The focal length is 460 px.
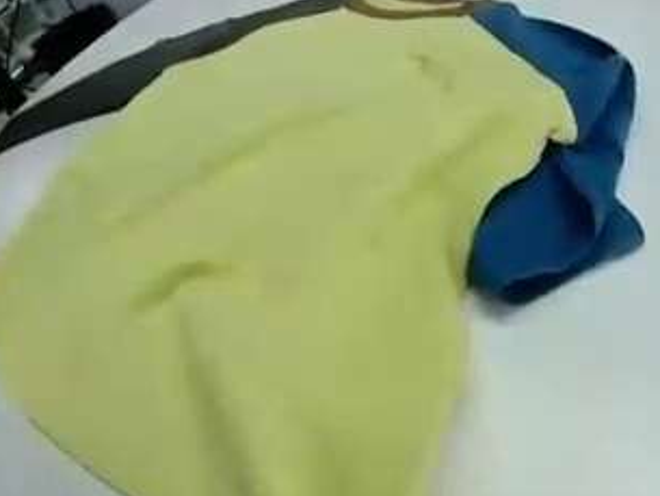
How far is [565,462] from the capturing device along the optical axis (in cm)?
12.6

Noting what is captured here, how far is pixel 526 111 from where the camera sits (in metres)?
0.218

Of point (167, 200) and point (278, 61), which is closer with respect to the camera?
point (167, 200)

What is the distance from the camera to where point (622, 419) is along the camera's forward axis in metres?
0.130

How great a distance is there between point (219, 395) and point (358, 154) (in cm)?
13.5

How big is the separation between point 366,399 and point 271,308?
0.184ft

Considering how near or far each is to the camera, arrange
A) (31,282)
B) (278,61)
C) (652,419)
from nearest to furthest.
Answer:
(652,419), (31,282), (278,61)

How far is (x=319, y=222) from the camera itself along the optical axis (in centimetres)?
20.6

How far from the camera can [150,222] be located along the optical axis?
242 millimetres

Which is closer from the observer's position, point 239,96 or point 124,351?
point 124,351

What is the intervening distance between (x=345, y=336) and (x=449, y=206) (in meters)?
0.074

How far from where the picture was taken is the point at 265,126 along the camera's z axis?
267mm

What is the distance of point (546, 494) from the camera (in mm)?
121

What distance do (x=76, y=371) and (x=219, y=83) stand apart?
0.741ft

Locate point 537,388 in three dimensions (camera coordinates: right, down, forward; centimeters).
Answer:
(7.4, 4.8, 14.5)

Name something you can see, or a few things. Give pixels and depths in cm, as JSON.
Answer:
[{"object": "blue sleeve", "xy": [561, 178], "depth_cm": 19.1}]

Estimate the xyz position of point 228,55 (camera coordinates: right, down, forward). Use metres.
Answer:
(-0.085, -0.165, 0.355)

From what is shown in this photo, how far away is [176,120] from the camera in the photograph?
0.998 ft
